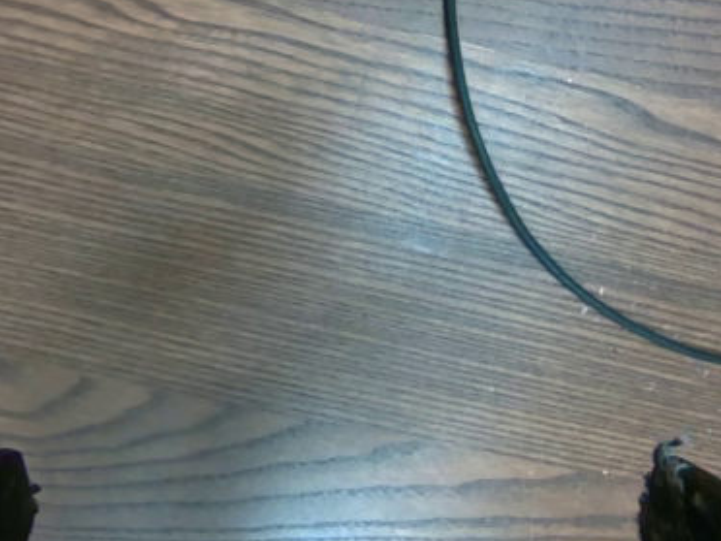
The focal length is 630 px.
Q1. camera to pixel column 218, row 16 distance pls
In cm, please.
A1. 24.4

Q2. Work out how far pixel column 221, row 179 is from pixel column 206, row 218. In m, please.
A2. 0.017

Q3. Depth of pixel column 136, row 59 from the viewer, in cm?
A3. 24.4

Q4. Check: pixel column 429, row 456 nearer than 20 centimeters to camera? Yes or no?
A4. No

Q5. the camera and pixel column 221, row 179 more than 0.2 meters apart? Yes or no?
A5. Yes

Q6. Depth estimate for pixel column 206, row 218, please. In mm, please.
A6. 254

